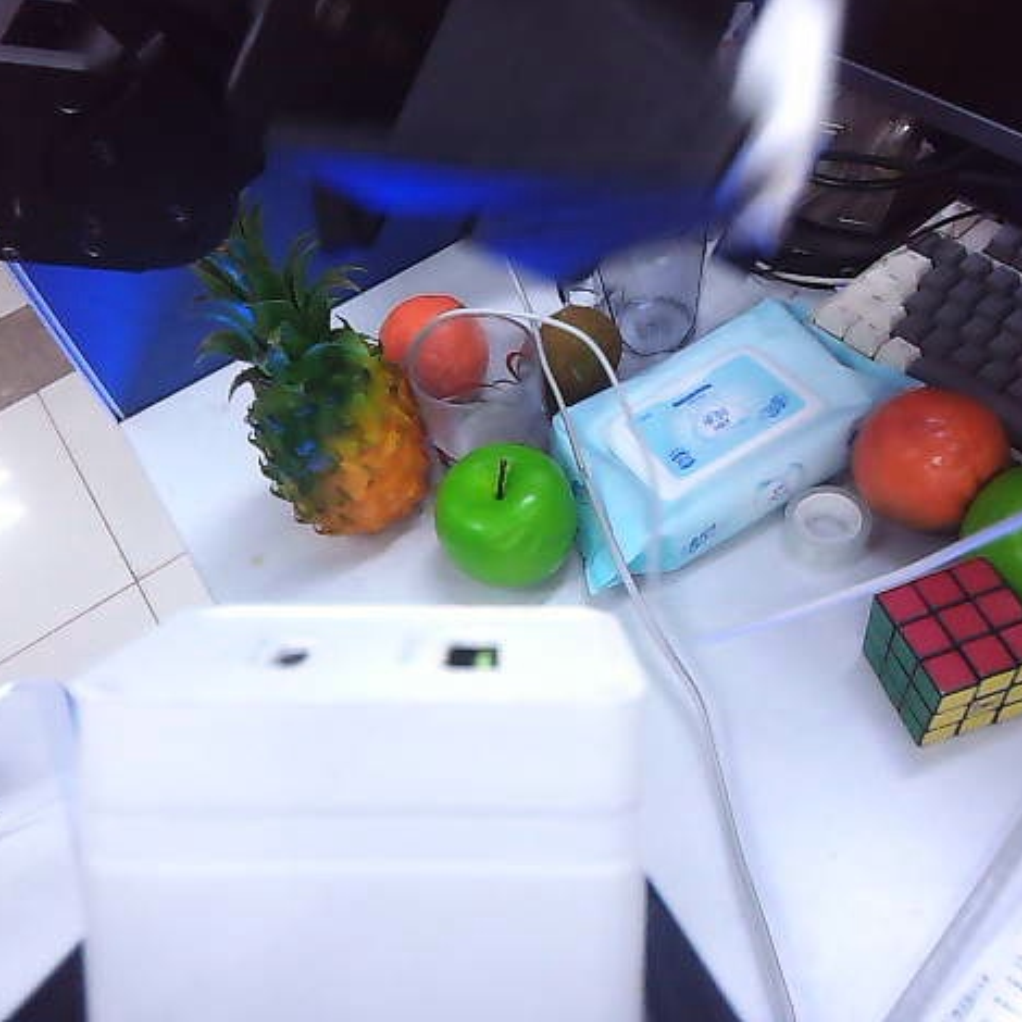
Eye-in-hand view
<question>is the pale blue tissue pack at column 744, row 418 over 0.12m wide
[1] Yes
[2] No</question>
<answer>1</answer>
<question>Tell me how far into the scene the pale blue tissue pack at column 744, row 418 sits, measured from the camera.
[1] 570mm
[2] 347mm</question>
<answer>1</answer>
